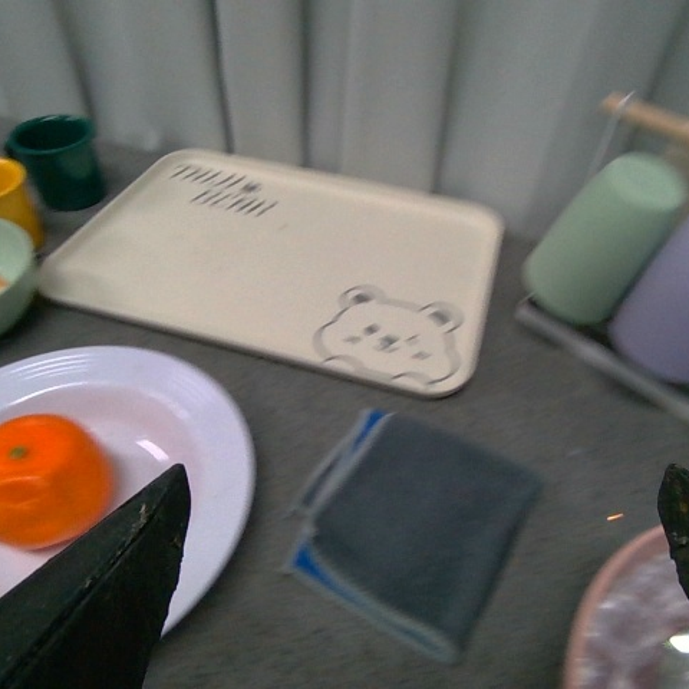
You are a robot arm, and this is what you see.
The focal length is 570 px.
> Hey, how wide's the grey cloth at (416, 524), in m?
0.131
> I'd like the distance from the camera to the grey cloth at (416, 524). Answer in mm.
346
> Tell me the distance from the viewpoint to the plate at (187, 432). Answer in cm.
38.3
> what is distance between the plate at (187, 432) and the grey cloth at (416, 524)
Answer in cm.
16.3
